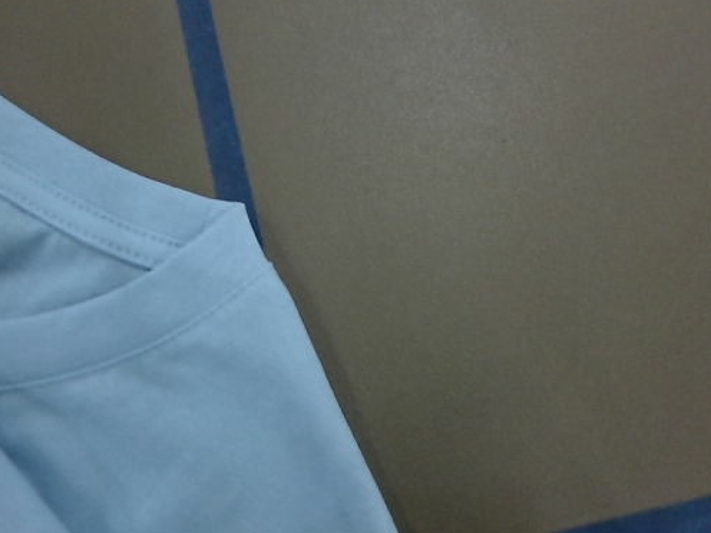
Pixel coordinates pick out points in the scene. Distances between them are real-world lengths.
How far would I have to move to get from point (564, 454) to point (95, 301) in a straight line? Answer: Roughly 5.0in.
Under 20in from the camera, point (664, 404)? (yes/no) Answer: Yes.
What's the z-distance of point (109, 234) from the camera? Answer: It's 7.1in away.
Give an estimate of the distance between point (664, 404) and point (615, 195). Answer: That's roughly 2.3in.
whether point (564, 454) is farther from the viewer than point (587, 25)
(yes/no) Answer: No.
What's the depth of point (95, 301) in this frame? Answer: About 6.8in.
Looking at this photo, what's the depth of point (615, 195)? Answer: Maybe 7.5in.
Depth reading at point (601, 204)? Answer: Roughly 7.5in.
